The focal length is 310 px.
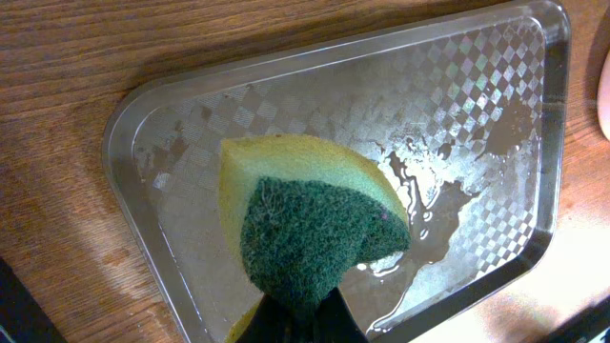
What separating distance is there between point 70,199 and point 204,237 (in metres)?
0.087

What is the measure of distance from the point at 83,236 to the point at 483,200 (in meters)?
0.359

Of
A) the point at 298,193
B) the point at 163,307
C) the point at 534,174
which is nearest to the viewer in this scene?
the point at 298,193

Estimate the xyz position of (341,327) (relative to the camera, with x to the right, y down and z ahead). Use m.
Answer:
(0.007, 0.031, 0.062)

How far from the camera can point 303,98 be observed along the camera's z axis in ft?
0.751

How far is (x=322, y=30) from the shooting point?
0.730ft

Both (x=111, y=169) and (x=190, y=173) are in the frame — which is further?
(x=190, y=173)

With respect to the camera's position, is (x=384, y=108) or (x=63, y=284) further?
(x=384, y=108)

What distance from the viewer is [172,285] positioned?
227 millimetres

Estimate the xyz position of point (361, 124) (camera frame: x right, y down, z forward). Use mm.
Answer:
(45, -39, 252)

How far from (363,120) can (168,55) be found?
149mm

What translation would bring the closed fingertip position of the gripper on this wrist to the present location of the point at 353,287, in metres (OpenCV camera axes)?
(0.045, 0.075, 0.197)

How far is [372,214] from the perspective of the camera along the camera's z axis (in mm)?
77

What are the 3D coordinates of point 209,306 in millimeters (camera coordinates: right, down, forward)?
(-76, 106, 242)

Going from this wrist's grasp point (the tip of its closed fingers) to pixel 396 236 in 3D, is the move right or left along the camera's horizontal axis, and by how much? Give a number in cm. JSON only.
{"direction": "right", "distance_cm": 2.4}

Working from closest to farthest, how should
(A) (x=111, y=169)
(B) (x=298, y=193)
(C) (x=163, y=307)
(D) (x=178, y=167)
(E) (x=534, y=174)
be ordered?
(B) (x=298, y=193) < (A) (x=111, y=169) < (D) (x=178, y=167) < (C) (x=163, y=307) < (E) (x=534, y=174)

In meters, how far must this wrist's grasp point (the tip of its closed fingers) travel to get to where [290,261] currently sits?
0.027

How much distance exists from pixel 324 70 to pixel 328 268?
0.185 m

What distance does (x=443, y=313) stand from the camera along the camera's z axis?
340 mm

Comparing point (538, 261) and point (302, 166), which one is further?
point (538, 261)

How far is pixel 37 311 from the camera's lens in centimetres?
19.4

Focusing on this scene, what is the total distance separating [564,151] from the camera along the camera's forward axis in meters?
0.363

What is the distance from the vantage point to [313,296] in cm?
7.1

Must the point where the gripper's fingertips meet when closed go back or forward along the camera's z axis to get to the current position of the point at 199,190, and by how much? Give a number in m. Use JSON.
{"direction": "forward", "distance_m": 0.122}

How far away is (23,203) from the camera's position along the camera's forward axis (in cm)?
18.3

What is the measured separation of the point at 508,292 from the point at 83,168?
472 millimetres

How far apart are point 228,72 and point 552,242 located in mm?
423
